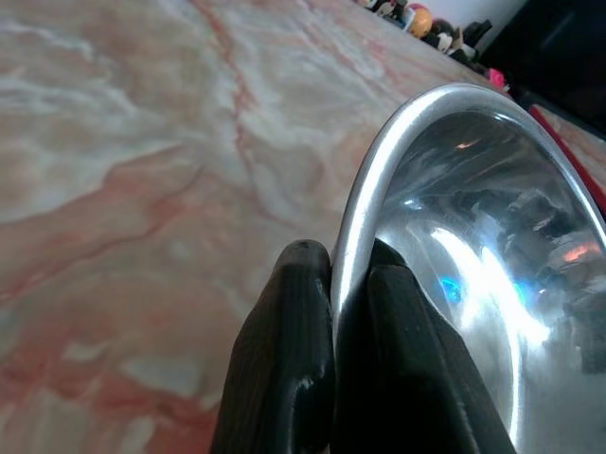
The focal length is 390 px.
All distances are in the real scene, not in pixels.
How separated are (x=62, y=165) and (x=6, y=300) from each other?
8.5 centimetres

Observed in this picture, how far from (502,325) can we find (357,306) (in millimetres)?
129

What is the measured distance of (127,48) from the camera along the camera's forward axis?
12.15 inches

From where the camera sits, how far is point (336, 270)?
0.074 meters

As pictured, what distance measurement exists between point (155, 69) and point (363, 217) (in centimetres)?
29.3

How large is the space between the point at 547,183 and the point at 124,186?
21.3 centimetres

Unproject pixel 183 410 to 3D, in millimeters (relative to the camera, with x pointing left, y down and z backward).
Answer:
(52, 79, -163)

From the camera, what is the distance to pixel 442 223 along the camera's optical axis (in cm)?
16.1

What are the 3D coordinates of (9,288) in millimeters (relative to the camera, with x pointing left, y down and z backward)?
(126, 27, -162)

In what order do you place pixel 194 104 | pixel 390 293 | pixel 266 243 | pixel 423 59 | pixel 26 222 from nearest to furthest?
pixel 390 293 → pixel 26 222 → pixel 266 243 → pixel 194 104 → pixel 423 59

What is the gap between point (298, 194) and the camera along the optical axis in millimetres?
290

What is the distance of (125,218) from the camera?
20.9 centimetres

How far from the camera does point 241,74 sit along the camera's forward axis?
14.37 inches

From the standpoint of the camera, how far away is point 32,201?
7.53 inches

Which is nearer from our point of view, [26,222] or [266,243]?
[26,222]

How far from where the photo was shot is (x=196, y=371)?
0.574ft

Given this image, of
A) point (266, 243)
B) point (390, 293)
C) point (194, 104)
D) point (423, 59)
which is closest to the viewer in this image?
point (390, 293)

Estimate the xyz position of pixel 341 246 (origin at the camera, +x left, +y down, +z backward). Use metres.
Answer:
(-0.007, 0.004, -0.077)

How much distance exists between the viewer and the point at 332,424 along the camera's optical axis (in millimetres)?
61

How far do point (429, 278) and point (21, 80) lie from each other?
0.870 ft

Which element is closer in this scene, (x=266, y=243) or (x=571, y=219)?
(x=571, y=219)

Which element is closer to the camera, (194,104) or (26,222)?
(26,222)

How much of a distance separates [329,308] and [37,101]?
0.830 ft
